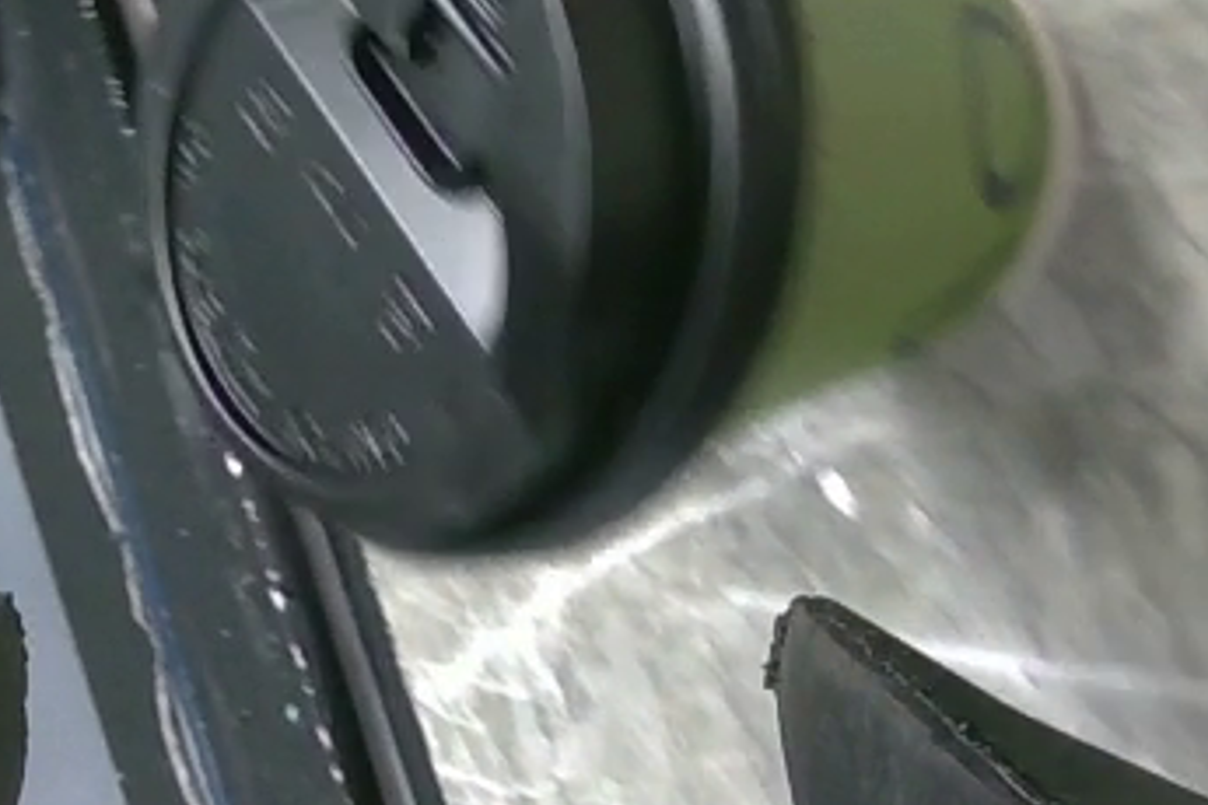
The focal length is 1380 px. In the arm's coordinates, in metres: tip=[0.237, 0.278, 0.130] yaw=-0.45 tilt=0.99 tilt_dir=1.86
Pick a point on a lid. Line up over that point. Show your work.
Lid: at (435, 99)
Spot straight below the gripper: (939, 465)
Error right in the image: about 0.007 m, after correcting for the viewing angle (in raw pixels, the point is left of the landing spot)
Error up in the image: about 0.056 m
Image right, in the arm's axes = (cos(yaw), sin(yaw)) = (cos(-0.45), sin(-0.45)) = (0.900, -0.435)
Image up, in the arm's axes = (-sin(yaw), cos(yaw)) = (0.435, 0.900)
Move = error right * image right + error up * image up = 0.007 * (0.900, -0.435) + 0.056 * (0.435, 0.900) = (0.031, 0.047) m
New position = tip + move = (0.237, 0.278) + (0.031, 0.047) = (0.268, 0.325) m
Length of the move = sqrt(0.031^2 + 0.047^2) = 0.056 m
Lined up before moving (within 0.02 m)? 0.056 >= 0.02, so no
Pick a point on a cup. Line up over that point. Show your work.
Cup: at (575, 141)
Spot straight below the gripper: (939, 465)
Error right in the image: about 0.025 m, after correcting for the viewing angle (in raw pixels, the point is left of the landing spot)
Error up in the image: about 0.051 m
Image right, in the arm's axes = (cos(yaw), sin(yaw)) = (cos(-0.45), sin(-0.45)) = (0.900, -0.435)
Image up, in the arm's axes = (-sin(yaw), cos(yaw)) = (0.435, 0.900)
Move = error right * image right + error up * image up = 0.025 * (0.900, -0.435) + 0.051 * (0.435, 0.900) = (0.045, 0.035) m
New position = tip + move = (0.237, 0.278) + (0.045, 0.035) = (0.282, 0.313) m
Length of the move = sqrt(0.045^2 + 0.035^2) = 0.057 m
Lined up before moving (within 0.02 m)? 0.057 >= 0.02, so no
